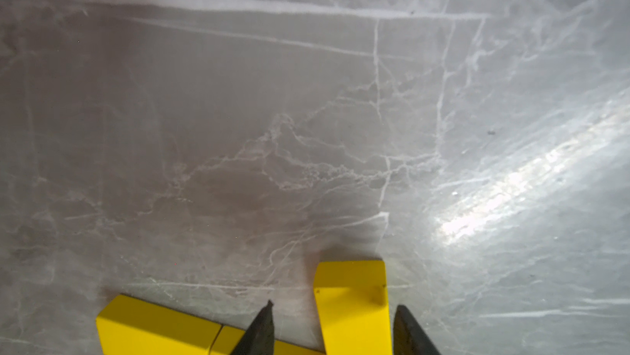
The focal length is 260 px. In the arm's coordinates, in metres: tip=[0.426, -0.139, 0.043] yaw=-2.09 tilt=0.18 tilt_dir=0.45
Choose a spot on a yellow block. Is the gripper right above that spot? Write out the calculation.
Yellow block: at (349, 284)
Spot straight below the gripper: (339, 295)
Offset right in the image: about 0.003 m
Offset up in the image: about 0.004 m
Image right, in the arm's axes = (cos(yaw), sin(yaw)) = (cos(-2.09), sin(-2.09)) = (-0.496, -0.868)
Image up, in the arm's axes = (-sin(yaw), cos(yaw)) = (0.868, -0.496)
Move = offset right * image right + offset up * image up = 0.003 * (-0.496, -0.868) + 0.004 * (0.868, -0.496) = (0.002, -0.005) m
Goal = tip + move = (0.426, -0.139) + (0.002, -0.005) = (0.428, -0.144) m
Length of the move = sqrt(0.002^2 + (-0.005)^2) = 0.005 m
Lined up (within 0.02 m)? 0.005 < 0.02, so yes
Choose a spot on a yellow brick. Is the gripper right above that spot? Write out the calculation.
Yellow brick: at (154, 337)
Spot straight below the gripper: (339, 295)
Offset right in the image: about -0.094 m
Offset up in the image: about -0.037 m
Image right, in the arm's axes = (cos(yaw), sin(yaw)) = (cos(-2.09), sin(-2.09)) = (-0.496, -0.868)
Image up, in the arm's axes = (-sin(yaw), cos(yaw)) = (0.868, -0.496)
Move = offset right * image right + offset up * image up = -0.094 * (-0.496, -0.868) + (-0.037) * (0.868, -0.496) = (0.015, 0.100) m
Goal = tip + move = (0.426, -0.139) + (0.015, 0.100) = (0.441, -0.039) m
Length of the move = sqrt(0.015^2 + 0.100^2) = 0.101 m
Lined up (within 0.02 m)? 0.101 >= 0.02, so no
